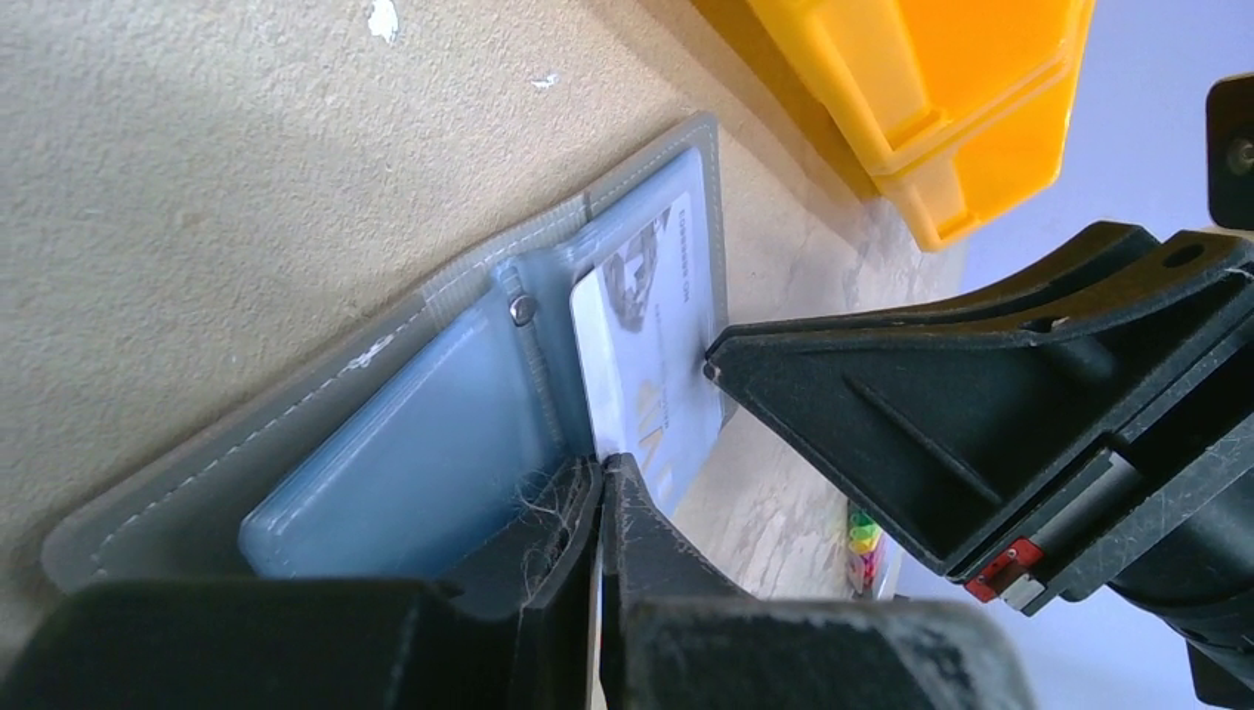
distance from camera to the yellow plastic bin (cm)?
20.9 cm

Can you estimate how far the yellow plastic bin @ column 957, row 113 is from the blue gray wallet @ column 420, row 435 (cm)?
20.0 cm

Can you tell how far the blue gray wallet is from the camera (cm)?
10.6 cm

